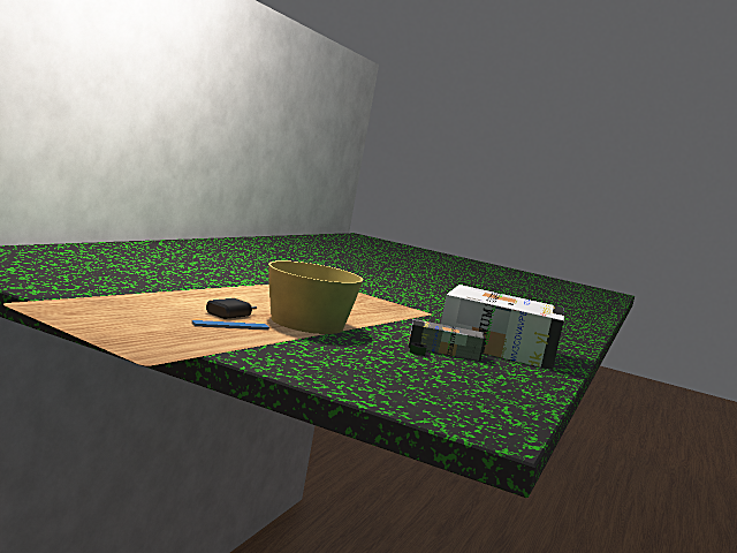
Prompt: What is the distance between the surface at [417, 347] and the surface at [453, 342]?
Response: about 5.2cm

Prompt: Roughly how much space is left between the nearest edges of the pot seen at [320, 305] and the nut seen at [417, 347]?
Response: about 8.8cm

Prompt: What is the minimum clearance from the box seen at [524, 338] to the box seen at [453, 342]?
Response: about 1.3cm

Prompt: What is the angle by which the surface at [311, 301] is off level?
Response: about 78 degrees

